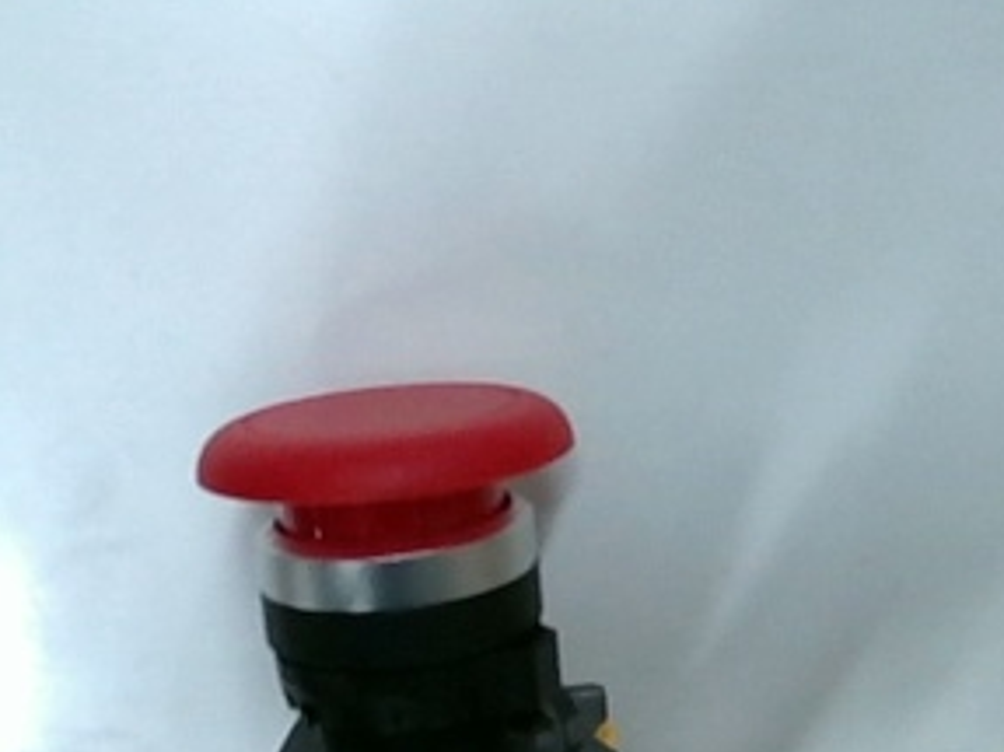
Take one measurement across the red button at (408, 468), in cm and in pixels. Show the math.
Physical size ≈ 4.1 cm
Endpoints: (205, 485), (560, 456)
Size in pixels = √((560 − 205)² + (485 − 456)²) = 356 px
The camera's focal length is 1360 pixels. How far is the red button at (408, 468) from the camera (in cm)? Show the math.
Distance = focal length × physical size ÷ size in pixels = 1360 × 4.1 ÷ 356 = 15.7 cm
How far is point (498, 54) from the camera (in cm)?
20.5
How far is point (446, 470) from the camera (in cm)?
14.9
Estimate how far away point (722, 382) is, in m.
0.216
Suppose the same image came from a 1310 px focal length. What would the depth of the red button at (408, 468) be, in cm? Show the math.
Distance = focal length × physical size ÷ size in pixels = 1310 × 4.1 ÷ 356 = 15.1 cm
